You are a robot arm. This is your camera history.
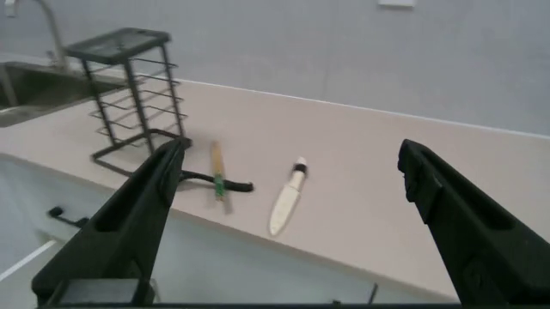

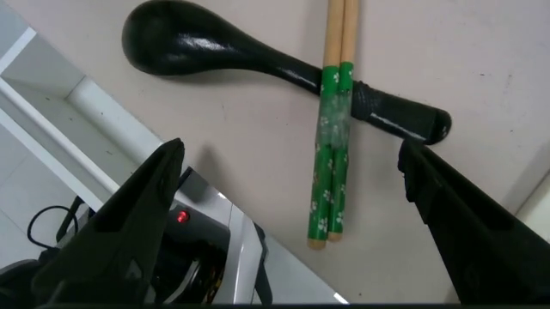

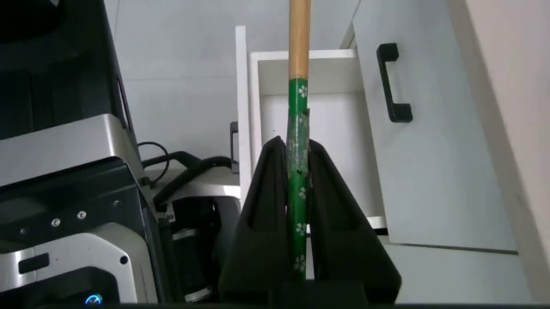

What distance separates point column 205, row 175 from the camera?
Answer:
75.0 centimetres
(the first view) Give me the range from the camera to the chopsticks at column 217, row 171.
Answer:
47.8 centimetres
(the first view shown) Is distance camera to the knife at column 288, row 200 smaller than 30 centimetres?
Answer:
no
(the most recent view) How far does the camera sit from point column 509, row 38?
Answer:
20.1 centimetres
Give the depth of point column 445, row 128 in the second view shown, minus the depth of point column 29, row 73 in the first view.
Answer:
-96.2 centimetres
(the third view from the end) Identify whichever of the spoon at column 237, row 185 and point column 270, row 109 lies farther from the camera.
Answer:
point column 270, row 109
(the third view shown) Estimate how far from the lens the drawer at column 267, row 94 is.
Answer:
64.7 centimetres
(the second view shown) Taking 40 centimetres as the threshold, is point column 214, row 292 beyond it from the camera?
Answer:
yes
